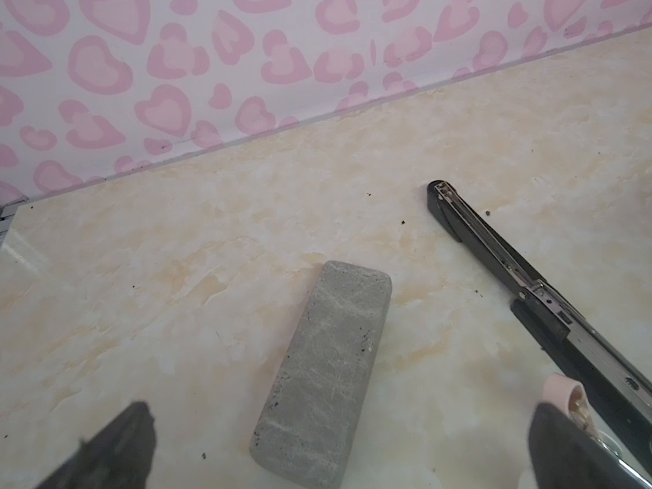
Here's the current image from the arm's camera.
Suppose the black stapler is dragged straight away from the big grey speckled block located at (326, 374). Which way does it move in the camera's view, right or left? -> Right.
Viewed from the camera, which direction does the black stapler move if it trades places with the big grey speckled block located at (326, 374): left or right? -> Left.
